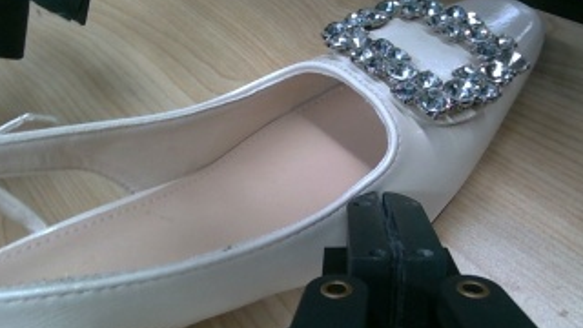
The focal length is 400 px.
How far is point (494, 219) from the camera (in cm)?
12.9
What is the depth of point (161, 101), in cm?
20.5
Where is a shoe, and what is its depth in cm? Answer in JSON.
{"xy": [241, 168], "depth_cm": 15.2}
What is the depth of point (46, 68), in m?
0.254
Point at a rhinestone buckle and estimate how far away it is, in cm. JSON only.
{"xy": [441, 99], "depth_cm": 10.9}
